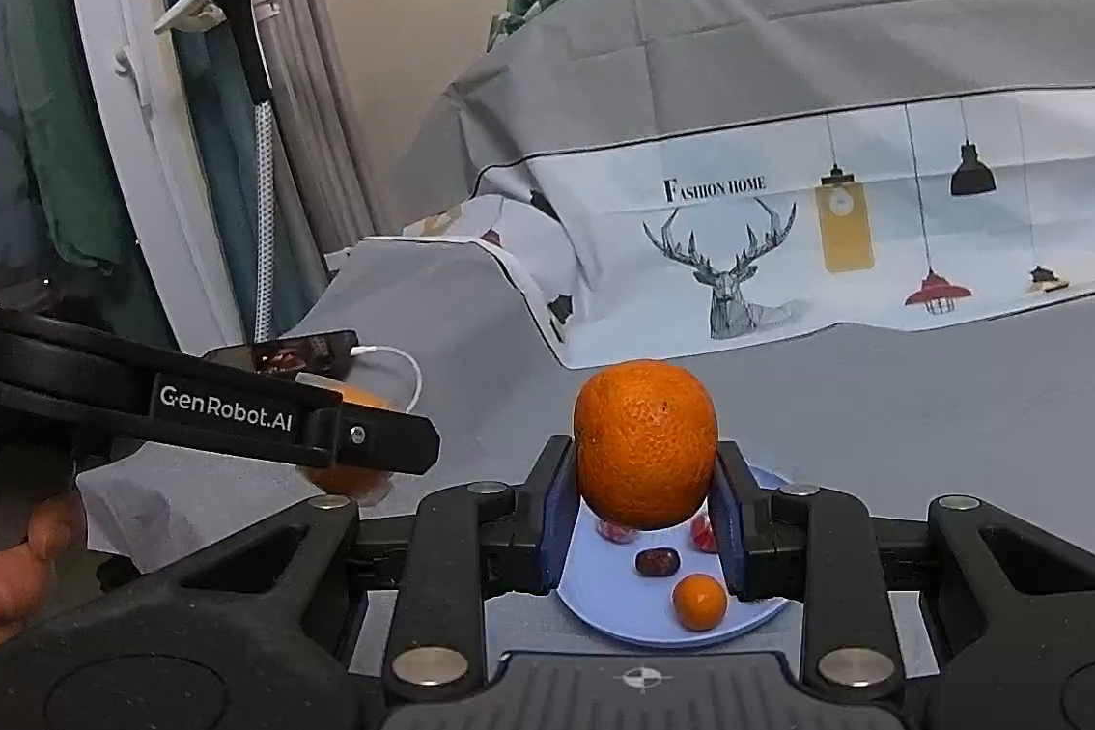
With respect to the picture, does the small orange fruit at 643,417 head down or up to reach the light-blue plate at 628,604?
down
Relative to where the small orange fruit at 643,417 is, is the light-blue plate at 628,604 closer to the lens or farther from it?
farther
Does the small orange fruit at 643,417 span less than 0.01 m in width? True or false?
false
